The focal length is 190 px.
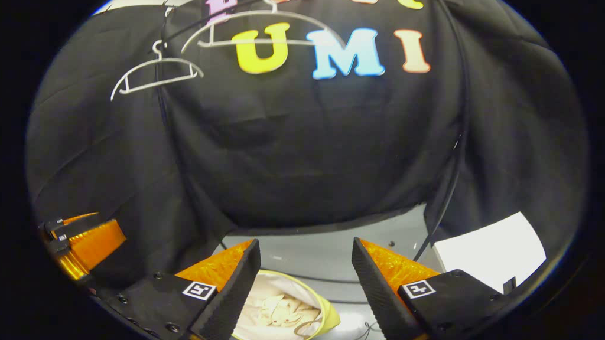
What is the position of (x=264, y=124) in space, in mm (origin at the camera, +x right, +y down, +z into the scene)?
(-198, -264, 936)

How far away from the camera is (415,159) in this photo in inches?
40.28

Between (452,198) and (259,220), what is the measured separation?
134.6 cm

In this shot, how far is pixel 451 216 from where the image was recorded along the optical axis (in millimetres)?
910

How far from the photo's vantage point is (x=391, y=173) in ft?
3.579

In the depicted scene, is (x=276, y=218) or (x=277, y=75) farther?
(x=276, y=218)

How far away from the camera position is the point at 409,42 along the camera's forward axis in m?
0.637

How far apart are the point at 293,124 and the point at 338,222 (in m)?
0.895

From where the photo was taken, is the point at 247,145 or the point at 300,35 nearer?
the point at 300,35

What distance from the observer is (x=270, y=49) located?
73.8 cm

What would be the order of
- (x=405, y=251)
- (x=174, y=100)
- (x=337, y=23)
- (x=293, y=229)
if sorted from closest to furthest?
(x=337, y=23) < (x=174, y=100) < (x=405, y=251) < (x=293, y=229)

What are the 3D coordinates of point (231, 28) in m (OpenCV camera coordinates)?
(-0.386, -0.852, 0.677)

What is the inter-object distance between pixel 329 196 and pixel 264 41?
108.2 centimetres

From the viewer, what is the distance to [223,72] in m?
0.797

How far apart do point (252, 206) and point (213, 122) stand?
2.195 feet

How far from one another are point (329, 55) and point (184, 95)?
81.5 cm

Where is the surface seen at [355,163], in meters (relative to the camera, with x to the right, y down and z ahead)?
(0.301, -0.039, 1.042)

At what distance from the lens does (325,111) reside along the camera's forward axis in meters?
0.887

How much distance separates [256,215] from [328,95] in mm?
1003

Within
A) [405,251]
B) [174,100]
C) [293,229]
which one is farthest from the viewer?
[293,229]

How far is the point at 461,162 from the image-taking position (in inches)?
31.85

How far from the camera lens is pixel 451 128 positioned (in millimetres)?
849

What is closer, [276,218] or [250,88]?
[250,88]
